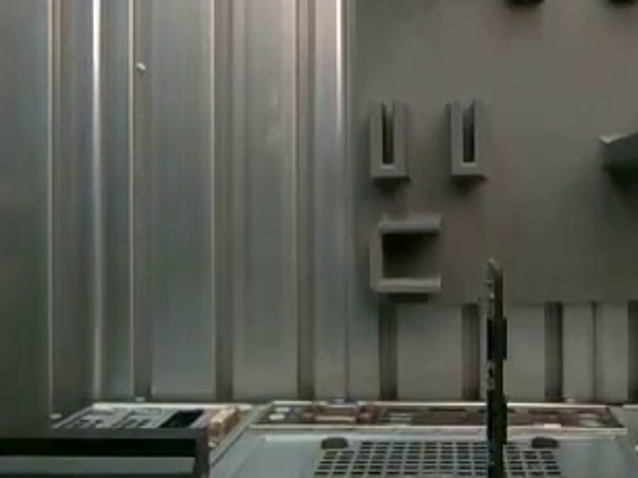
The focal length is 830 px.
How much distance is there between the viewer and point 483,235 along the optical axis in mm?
381

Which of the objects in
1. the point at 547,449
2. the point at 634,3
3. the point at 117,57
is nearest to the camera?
the point at 547,449

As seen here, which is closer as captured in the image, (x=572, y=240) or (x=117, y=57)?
(x=572, y=240)

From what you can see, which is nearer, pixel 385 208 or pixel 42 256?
pixel 385 208

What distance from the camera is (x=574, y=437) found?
324mm

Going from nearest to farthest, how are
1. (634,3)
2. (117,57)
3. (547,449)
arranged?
(547,449) < (634,3) < (117,57)

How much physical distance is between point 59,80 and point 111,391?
152 millimetres

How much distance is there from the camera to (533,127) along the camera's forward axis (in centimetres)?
37.4

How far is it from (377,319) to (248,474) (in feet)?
0.394

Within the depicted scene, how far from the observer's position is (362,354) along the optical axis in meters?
0.396

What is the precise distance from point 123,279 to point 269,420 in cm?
10.3

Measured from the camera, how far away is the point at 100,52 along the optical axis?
41.0 centimetres

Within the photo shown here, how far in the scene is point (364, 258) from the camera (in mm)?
394

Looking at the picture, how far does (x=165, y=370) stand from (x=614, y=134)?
24.0 cm

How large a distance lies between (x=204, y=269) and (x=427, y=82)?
13.8cm

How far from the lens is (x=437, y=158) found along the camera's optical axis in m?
0.381

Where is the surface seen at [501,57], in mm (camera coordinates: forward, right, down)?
(375, 85, -85)

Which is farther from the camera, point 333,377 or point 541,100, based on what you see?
point 333,377

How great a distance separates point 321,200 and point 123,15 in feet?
0.427

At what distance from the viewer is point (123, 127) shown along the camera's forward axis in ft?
1.345

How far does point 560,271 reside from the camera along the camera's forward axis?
1.236 feet

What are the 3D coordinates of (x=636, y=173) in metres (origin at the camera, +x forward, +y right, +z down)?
(0.368, 0.148, -0.030)

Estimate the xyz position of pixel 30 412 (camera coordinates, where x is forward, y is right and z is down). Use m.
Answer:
(0.421, -0.136, 0.083)
